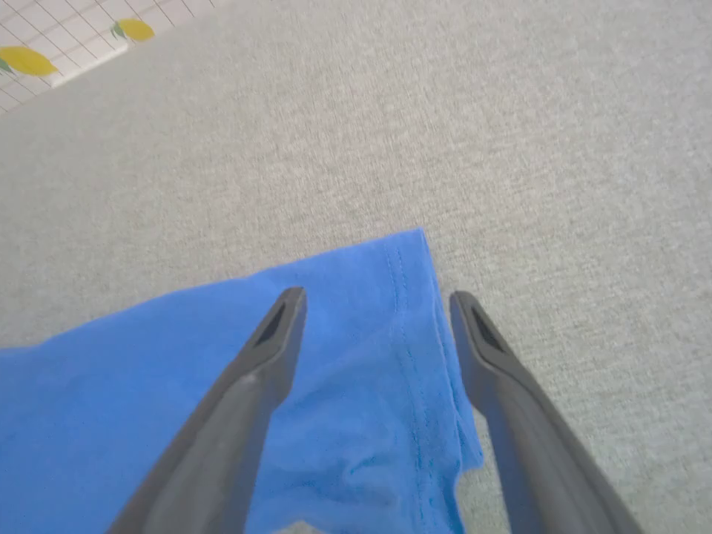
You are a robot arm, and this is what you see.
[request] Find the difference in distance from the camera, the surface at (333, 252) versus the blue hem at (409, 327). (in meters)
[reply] 0.028
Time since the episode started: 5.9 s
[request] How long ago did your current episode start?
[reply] 5.9 s
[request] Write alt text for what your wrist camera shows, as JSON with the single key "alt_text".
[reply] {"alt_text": "A blue cloth lies on a grey speckled surface, with two dark gripper fingers reaching in from the bottom edge."}
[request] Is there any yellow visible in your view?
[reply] Yes, there is.
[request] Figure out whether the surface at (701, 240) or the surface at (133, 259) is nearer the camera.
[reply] surface at (701, 240)
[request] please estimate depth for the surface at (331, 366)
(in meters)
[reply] 0.155
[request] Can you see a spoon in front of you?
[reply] No, no spoon.
